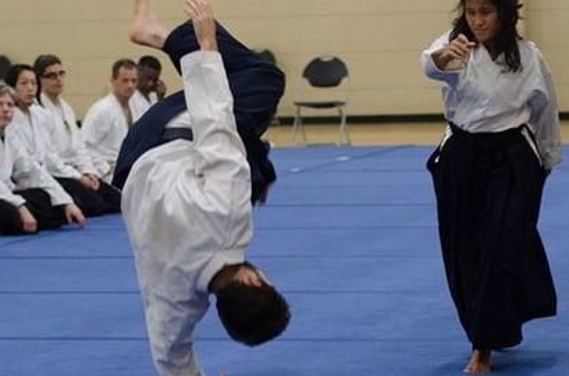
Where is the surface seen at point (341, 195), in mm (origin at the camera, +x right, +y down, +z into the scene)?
(432, 58, 18217)

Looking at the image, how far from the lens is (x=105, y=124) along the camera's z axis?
59.5 ft

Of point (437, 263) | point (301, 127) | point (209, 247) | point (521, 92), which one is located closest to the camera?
point (209, 247)

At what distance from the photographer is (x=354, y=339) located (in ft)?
31.3

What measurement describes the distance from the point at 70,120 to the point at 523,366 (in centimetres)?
906

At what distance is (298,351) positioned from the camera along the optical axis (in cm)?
918

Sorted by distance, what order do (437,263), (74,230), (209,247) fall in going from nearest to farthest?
(209,247) < (437,263) < (74,230)

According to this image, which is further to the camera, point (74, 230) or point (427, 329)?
point (74, 230)

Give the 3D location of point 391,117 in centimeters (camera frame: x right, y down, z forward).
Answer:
(136, -89, 3058)

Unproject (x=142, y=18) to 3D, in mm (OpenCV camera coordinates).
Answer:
(-483, -575, 8192)

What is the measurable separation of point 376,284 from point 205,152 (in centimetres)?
435

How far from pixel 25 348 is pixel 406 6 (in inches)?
832

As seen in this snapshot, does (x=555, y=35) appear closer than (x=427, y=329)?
No

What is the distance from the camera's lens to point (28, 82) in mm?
16215

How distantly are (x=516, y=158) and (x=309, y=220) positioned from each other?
282 inches

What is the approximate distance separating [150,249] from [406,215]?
342 inches

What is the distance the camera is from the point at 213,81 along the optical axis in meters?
7.52

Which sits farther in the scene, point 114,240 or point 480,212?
point 114,240

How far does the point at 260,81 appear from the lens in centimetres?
811

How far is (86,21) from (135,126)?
23493mm

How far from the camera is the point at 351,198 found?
17.9m

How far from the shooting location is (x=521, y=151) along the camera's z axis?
883 centimetres

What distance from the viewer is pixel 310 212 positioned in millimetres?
16635
